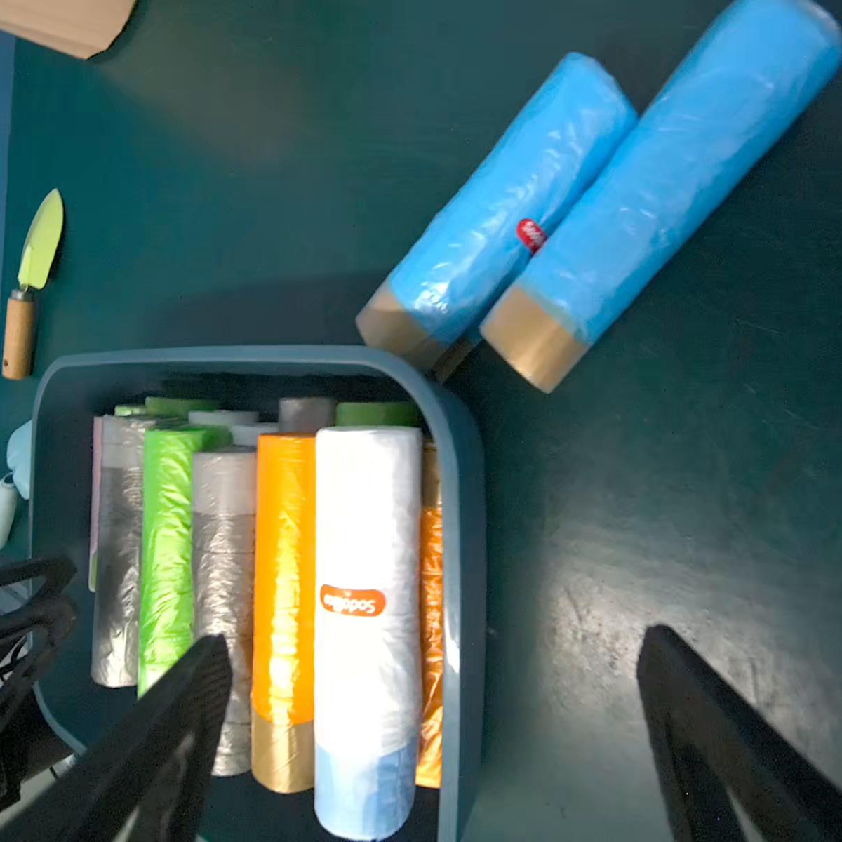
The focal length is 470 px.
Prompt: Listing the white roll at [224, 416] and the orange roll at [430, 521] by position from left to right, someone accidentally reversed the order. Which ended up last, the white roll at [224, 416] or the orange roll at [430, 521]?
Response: the white roll

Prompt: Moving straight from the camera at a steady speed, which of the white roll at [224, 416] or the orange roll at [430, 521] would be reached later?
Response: the white roll

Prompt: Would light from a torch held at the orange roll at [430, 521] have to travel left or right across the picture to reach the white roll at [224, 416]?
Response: left

